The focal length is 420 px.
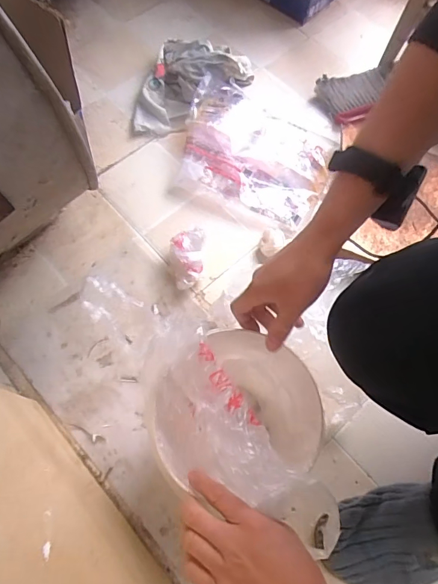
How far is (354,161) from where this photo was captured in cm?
39.4

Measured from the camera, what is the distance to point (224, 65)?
0.80 meters

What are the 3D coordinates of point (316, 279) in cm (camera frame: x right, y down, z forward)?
(9.6, -1.2, 40.8)

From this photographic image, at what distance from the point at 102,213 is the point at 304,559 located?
59.8cm

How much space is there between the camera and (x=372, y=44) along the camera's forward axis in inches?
37.38

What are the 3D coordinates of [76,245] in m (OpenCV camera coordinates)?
(-0.246, -0.081, 0.712)

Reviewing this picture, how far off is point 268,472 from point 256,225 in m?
0.46

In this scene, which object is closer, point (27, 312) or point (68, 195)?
point (68, 195)

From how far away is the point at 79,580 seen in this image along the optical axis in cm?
31.3

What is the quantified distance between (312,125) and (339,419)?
556 mm

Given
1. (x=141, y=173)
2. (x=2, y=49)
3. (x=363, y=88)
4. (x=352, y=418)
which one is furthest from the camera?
(x=363, y=88)

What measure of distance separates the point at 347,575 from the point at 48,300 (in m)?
0.57

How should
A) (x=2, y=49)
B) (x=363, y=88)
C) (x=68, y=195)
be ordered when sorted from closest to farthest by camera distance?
(x=2, y=49), (x=68, y=195), (x=363, y=88)

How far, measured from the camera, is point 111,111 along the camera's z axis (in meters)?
0.82

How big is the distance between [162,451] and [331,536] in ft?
0.57

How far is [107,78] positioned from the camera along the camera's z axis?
0.87 m

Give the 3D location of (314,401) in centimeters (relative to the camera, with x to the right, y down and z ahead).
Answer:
(10.2, 11.8, 45.0)

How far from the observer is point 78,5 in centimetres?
89.8

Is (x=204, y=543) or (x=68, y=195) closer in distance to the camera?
(x=204, y=543)

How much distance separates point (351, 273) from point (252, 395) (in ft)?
0.78

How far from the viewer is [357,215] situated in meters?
0.40

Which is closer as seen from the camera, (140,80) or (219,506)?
(219,506)

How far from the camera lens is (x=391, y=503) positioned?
53.9cm
